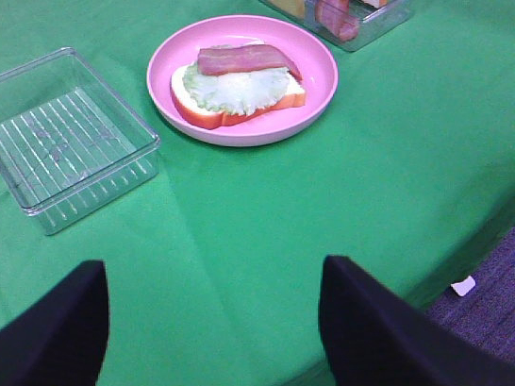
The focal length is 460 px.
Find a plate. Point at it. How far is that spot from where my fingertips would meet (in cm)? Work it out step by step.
Where the fingertips would meet: at (210, 290), depth ≈ 12.1 cm
Plate: at (239, 28), depth ≈ 58.5 cm
Ahead = object depth − fingertip depth = 58.5 − 12.1 = 46.4 cm
Right of the fingertips ≈ 3.5 cm
Down from the fingertips ≈ -20.6 cm
Distance = √(ahead² + right² + down²) = √(46.4² + 3.5² + (-20.6)²) = 50.9 cm
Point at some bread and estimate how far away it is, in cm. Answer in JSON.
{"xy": [199, 117], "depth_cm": 48.9}
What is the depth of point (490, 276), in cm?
113.1
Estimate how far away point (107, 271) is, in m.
0.396
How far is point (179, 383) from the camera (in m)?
0.336
